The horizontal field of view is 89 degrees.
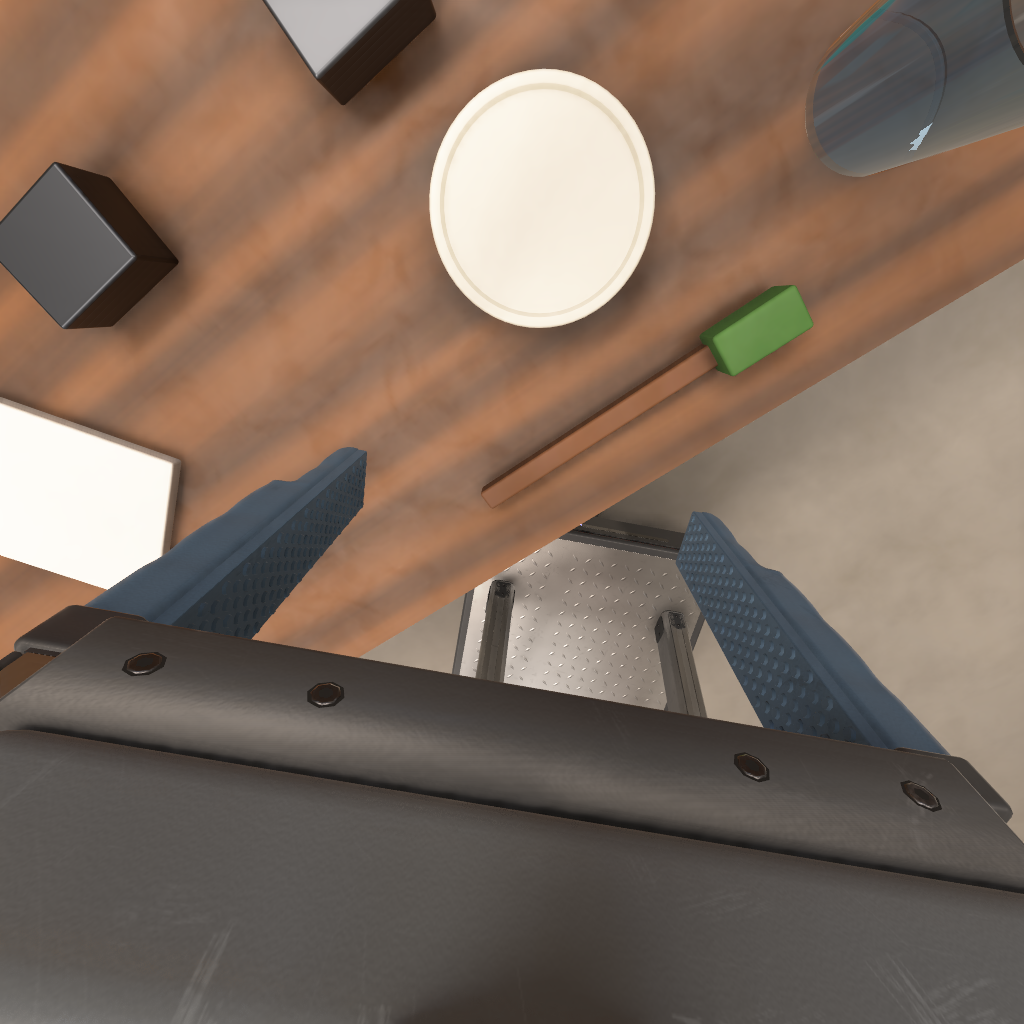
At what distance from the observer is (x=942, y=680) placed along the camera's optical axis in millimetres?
1418

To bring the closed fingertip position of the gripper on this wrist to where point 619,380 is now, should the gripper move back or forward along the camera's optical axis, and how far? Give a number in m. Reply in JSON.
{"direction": "forward", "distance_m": 0.093}

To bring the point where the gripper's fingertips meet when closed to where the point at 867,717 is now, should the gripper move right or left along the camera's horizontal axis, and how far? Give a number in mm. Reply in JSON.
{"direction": "right", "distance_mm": 65}

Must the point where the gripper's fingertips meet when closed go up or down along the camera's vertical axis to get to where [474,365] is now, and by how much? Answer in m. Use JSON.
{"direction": "up", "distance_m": 0.083}

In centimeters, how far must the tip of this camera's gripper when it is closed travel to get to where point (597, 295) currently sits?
11.9

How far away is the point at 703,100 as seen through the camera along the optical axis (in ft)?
0.821

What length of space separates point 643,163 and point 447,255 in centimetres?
9.7

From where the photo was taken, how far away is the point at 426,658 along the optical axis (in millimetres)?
1460

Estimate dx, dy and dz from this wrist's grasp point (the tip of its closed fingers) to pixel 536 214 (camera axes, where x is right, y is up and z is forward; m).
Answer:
(0.006, 0.137, 0.035)

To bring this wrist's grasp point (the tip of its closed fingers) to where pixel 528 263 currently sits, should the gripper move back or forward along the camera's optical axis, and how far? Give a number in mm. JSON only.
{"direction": "forward", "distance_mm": 43}

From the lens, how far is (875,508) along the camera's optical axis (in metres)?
1.243

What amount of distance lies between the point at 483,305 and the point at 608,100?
9.9cm

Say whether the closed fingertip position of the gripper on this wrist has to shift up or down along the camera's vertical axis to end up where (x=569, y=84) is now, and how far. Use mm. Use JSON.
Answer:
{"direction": "up", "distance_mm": 182}

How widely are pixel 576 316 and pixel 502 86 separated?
99 mm

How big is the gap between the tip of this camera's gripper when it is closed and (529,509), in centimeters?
12.5

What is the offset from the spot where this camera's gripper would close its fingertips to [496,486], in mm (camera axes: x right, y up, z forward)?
(-15, 14, 106)

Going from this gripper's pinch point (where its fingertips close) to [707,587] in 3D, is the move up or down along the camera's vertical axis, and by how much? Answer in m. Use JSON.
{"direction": "down", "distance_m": 0.027}

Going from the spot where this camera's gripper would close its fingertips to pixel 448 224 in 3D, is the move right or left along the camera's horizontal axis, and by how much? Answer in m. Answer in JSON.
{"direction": "left", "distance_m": 0.036}

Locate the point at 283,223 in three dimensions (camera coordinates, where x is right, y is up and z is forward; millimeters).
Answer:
(-122, 154, 278)

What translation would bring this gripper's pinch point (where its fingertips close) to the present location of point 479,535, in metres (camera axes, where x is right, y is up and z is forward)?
(-0.027, -0.017, 0.133)
